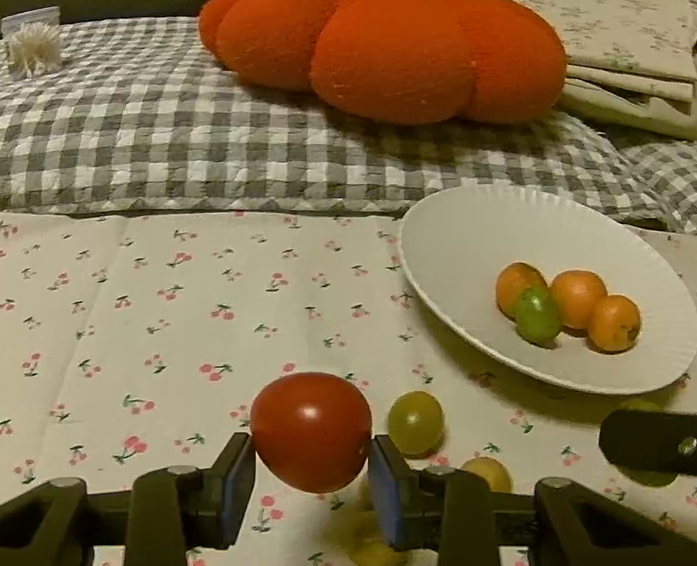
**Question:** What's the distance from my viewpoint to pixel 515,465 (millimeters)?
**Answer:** 256

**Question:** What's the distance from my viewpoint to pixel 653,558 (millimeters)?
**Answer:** 62

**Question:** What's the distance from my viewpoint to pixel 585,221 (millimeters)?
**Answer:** 395

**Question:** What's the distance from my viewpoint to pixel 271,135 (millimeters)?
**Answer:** 413

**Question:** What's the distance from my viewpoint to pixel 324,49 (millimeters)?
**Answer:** 381

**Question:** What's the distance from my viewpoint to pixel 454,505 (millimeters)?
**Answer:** 89

